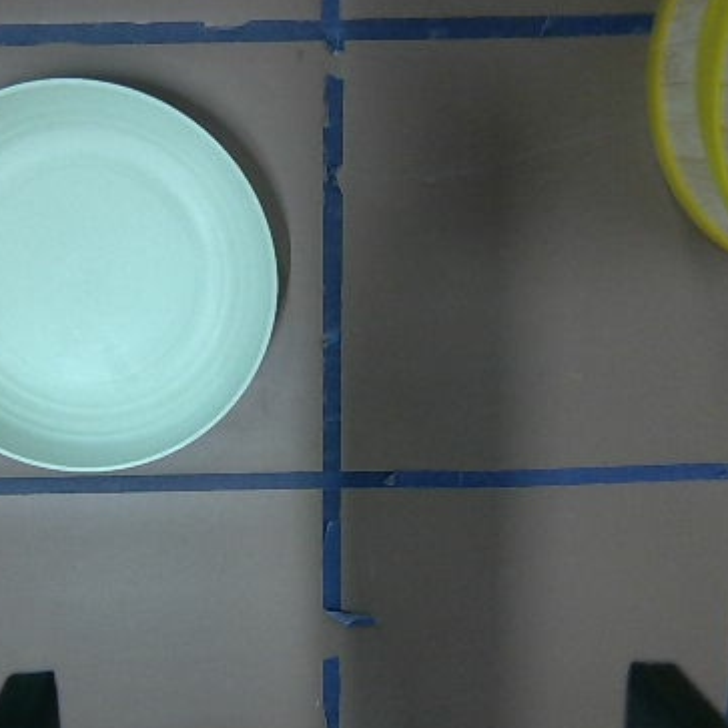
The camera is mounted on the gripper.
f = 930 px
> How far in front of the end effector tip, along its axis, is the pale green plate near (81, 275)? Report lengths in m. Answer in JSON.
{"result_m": 0.336}
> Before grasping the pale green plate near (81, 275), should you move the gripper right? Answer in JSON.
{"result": false}
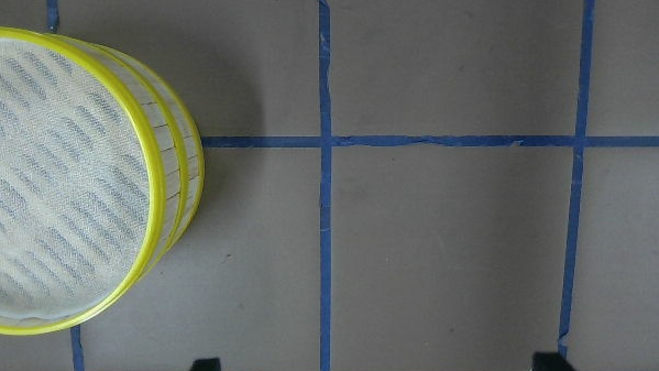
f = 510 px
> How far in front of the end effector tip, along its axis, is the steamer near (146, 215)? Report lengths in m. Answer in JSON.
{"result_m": 0.230}
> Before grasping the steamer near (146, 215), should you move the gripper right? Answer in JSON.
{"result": false}
